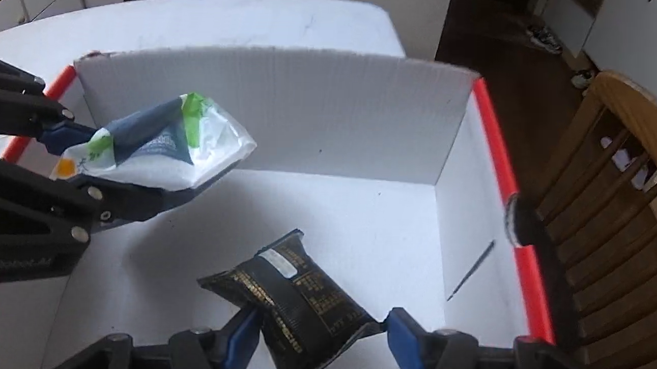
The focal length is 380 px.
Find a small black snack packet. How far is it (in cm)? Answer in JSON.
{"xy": [312, 320], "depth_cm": 13.5}
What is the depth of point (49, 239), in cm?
9.5
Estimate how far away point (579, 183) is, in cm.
58.9
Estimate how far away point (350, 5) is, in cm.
48.2
